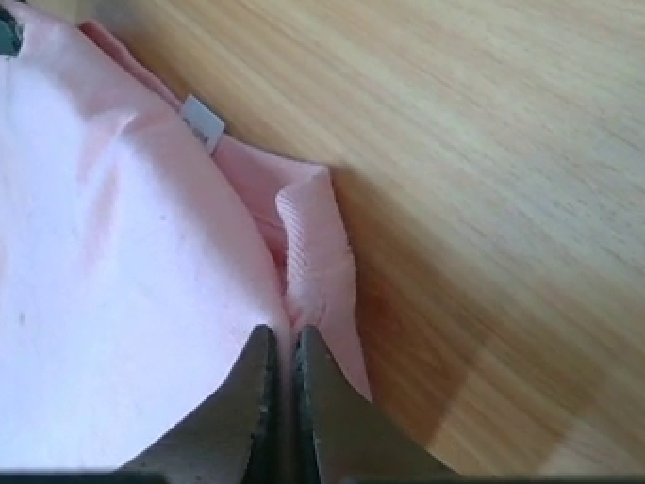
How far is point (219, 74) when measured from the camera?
8.45 inches

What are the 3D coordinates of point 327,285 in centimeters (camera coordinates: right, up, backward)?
(0.1, -1.0, -16.7)

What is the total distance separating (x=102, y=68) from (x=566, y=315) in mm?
167

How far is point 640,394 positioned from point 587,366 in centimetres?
1.0

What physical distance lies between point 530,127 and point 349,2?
58 millimetres

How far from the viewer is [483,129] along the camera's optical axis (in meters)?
0.145

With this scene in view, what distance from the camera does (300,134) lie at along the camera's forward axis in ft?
0.619

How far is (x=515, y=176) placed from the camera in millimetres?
140

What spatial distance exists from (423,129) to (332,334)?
0.163 ft

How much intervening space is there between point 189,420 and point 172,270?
4.04 inches

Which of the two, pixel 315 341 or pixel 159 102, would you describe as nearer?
pixel 315 341

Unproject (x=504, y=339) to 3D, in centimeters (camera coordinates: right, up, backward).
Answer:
(3.6, -2.0, -14.7)

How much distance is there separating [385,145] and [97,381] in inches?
5.38

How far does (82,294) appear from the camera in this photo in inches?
9.67

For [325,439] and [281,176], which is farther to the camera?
[281,176]

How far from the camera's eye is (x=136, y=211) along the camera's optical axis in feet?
0.676

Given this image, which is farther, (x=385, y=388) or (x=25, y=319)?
(x=25, y=319)

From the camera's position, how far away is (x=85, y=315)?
0.245 meters

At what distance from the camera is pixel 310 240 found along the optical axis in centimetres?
16.9

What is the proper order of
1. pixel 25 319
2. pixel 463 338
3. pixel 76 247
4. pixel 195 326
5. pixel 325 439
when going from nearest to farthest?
pixel 325 439
pixel 463 338
pixel 195 326
pixel 76 247
pixel 25 319

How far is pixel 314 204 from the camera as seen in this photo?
17.3 cm

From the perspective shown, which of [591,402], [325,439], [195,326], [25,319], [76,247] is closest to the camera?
[325,439]

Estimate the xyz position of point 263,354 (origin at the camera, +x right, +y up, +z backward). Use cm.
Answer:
(-1.0, -1.9, -12.5)
